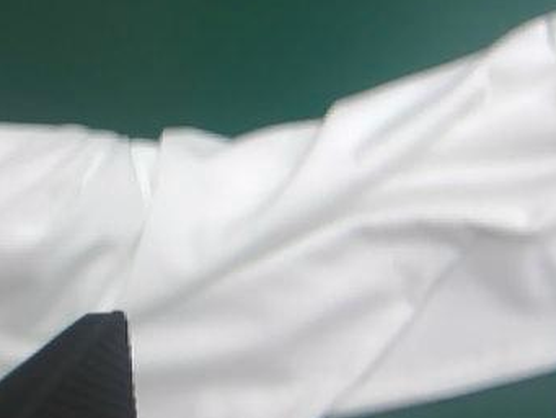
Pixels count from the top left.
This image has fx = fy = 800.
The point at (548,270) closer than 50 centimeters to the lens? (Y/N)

Y

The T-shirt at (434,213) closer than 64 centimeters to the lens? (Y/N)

Y

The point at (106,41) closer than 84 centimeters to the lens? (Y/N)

Y

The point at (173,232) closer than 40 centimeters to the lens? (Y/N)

Y

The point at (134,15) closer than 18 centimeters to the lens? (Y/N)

N

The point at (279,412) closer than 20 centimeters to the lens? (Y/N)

N

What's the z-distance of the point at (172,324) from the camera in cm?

33.1 centimeters or so.

